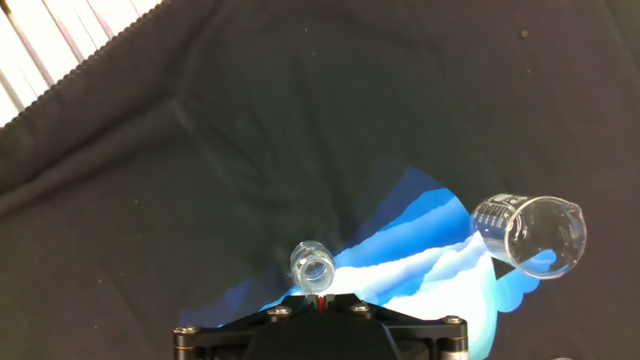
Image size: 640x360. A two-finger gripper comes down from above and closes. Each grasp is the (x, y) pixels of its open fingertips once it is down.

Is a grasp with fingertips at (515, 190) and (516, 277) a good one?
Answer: Yes

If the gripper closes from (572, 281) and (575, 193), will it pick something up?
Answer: No

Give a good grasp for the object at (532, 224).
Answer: [[520, 277], [545, 191]]

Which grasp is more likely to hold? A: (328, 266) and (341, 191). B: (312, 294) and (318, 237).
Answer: B

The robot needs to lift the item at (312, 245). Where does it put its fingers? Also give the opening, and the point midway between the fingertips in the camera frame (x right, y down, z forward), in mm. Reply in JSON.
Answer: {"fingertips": [[282, 261], [342, 267]], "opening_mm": 62, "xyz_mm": [-12, 81, 470]}

